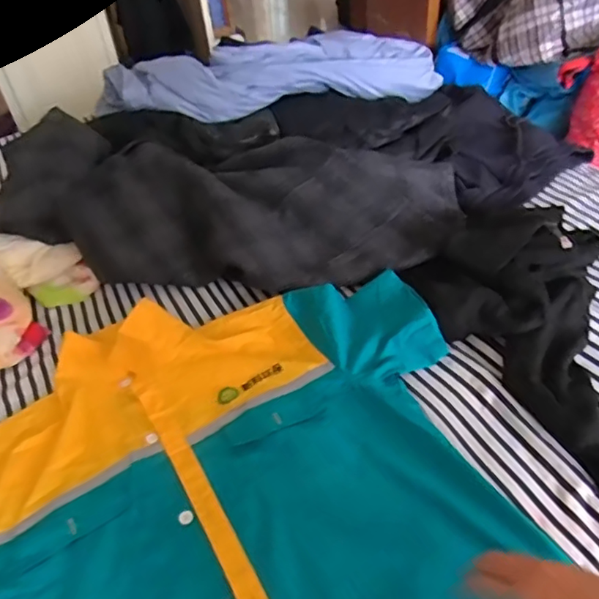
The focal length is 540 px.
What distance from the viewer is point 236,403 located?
2.284 feet

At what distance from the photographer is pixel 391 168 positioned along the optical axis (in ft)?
3.14

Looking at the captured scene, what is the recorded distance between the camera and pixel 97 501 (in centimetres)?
62.8

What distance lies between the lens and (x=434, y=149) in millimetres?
1006

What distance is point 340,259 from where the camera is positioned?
0.85m

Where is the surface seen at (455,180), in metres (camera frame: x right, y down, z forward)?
(0.280, -0.214, 0.980)

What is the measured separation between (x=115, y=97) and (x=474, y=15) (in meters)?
1.39

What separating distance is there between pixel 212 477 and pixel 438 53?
189.9 cm

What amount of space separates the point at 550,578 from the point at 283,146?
0.81 metres

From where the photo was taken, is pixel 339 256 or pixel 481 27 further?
pixel 481 27

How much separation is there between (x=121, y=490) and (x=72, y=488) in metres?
0.07

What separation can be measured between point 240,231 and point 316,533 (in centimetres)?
46.6

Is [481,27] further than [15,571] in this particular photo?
Yes

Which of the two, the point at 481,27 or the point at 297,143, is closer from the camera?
the point at 297,143

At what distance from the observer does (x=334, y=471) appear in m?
0.61

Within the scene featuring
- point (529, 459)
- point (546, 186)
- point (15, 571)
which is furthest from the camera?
point (546, 186)

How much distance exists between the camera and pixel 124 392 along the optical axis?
2.413 ft

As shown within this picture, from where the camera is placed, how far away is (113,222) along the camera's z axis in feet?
2.88

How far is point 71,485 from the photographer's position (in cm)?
65.6

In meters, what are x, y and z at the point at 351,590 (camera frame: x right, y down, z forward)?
(0.051, 0.284, 0.532)

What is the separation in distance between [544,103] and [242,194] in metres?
1.52

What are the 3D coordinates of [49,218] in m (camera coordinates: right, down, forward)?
(-0.407, -0.132, 0.887)

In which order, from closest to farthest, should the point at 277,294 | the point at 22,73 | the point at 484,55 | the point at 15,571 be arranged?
the point at 15,571
the point at 277,294
the point at 22,73
the point at 484,55
